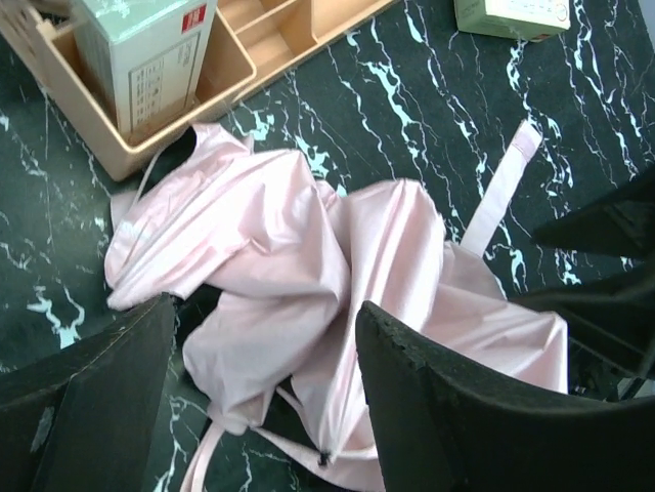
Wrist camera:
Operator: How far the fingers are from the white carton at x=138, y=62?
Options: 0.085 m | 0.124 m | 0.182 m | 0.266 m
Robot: 0.124 m
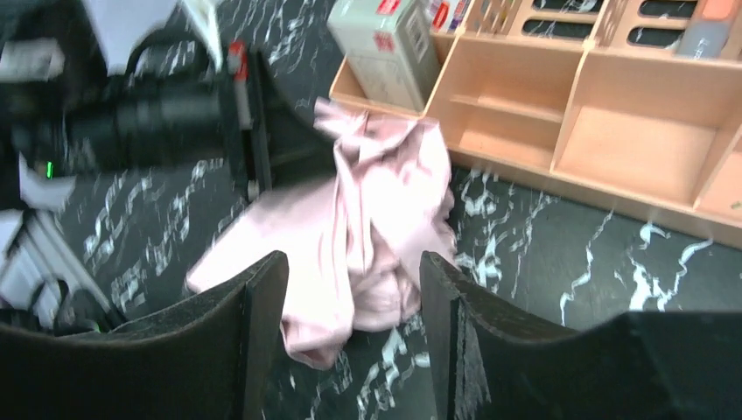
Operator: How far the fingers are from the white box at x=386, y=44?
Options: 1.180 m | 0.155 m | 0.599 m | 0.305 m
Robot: 0.155 m
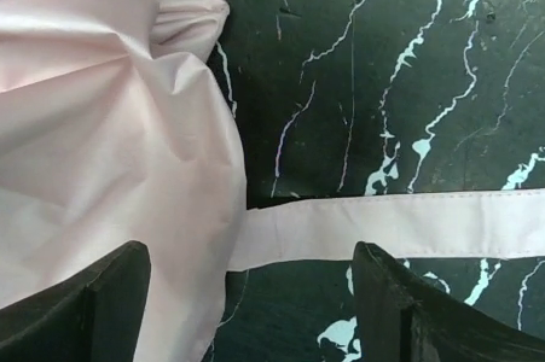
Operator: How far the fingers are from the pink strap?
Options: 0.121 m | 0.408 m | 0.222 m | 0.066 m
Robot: 0.121 m
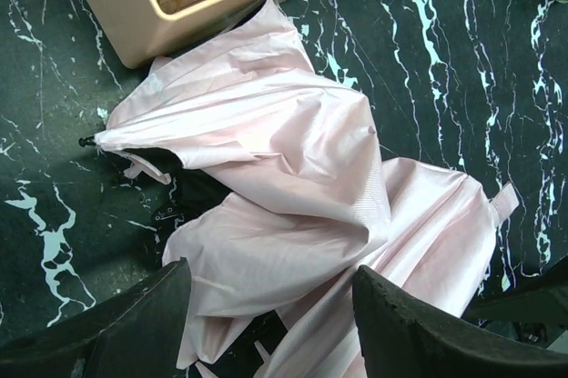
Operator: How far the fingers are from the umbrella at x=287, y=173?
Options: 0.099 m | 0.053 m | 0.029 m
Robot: 0.053 m
